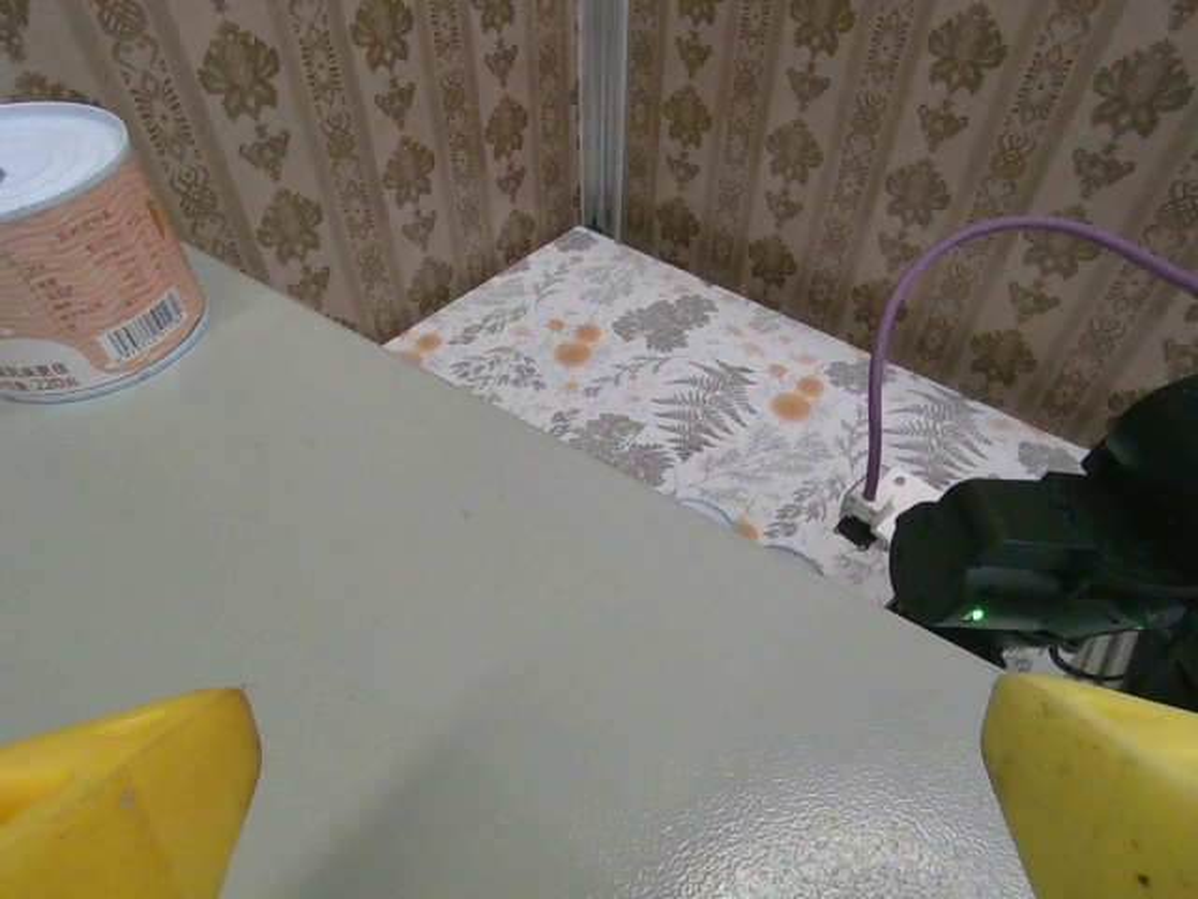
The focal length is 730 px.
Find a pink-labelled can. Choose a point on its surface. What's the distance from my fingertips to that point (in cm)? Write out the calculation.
Where the fingertips would meet: at (619, 717), depth ≈ 9.4 cm
Pink-labelled can: at (102, 300), depth ≈ 21.7 cm
Ahead = object depth - fingertip depth = 21.7 - 9.4 = 12.3 cm
Right of the fingertips ≈ -15.3 cm
Down from the fingertips ≈ -7.9 cm
Distance = √(ahead² + right² + down²) = √(12.3² + (-15.3)² + (-7.9)²) = 21.2 cm
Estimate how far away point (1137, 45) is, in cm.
55.8
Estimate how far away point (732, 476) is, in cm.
68.0
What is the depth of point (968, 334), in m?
0.780
